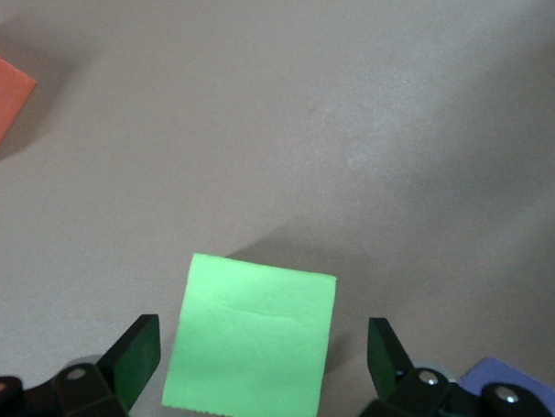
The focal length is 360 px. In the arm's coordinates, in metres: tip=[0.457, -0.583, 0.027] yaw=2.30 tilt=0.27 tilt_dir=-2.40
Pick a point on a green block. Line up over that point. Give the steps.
Green block: pixel (251, 339)
Going straight down, the gripper lands at: (264, 335)
Error right in the image ~ -0.004 m
Error up in the image ~ 0.003 m
Image right, in the arm's axes = (cos(yaw), sin(yaw)) = (cos(2.30), sin(2.30)) = (-0.666, 0.746)
Image up, in the arm's axes = (-sin(yaw), cos(yaw)) = (-0.746, -0.666)
Move = error right * image right + error up * image up = -0.004 * (-0.666, 0.746) + 0.003 * (-0.746, -0.666) = (0.000, -0.005) m
Target = tip + move = (0.457, -0.583) + (0.000, -0.005) = (0.457, -0.588) m
Length of the move = sqrt(0.000**2 + (-0.005)**2) = 0.005 m
Lined up before moving (within 0.02 m)? 0.005 < 0.02, so yes
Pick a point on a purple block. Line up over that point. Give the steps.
Purple block: pixel (491, 371)
Going straight down, the gripper lands at: (264, 335)
Error right in the image ~ 0.115 m
Error up in the image ~ -0.025 m
Image right, in the arm's axes = (cos(yaw), sin(yaw)) = (cos(2.30), sin(2.30)) = (-0.666, 0.746)
Image up, in the arm's axes = (-sin(yaw), cos(yaw)) = (-0.746, -0.666)
Move = error right * image right + error up * image up = 0.115 * (-0.666, 0.746) + (-0.025) * (-0.746, -0.666) = (-0.058, 0.102) m
Target = tip + move = (0.457, -0.583) + (-0.058, 0.102) = (0.399, -0.481) m
Length of the move = sqrt((-0.058)**2 + 0.102**2) = 0.117 m
Lined up before moving (within 0.02 m)? 0.117 >= 0.02, so no
